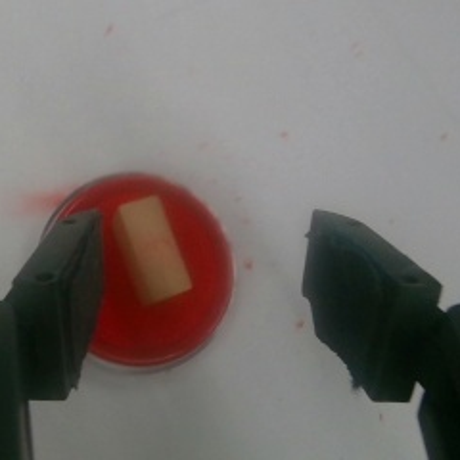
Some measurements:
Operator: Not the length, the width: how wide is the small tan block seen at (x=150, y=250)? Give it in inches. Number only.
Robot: 0.7
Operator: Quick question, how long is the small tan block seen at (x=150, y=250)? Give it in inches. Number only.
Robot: 1.3
